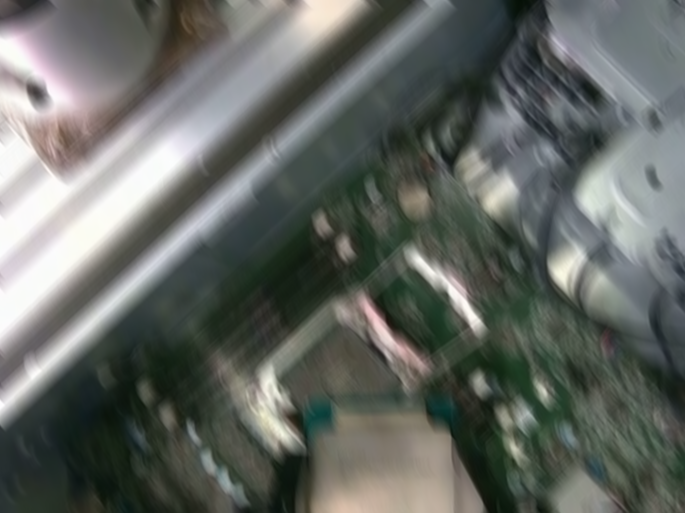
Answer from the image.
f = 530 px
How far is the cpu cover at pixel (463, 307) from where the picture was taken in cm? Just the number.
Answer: 32.7
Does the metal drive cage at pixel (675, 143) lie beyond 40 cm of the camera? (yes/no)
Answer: No.
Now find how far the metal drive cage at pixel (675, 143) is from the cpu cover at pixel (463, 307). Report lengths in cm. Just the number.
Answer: 14.4
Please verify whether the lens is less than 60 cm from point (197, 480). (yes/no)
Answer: Yes.
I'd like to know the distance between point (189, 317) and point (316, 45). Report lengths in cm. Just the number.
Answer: 20.6
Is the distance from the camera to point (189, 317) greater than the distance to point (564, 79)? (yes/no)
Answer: Yes.
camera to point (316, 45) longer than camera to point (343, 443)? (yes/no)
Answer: Yes.
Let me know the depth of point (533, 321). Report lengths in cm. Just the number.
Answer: 32.7
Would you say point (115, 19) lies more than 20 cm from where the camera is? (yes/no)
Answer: Yes.
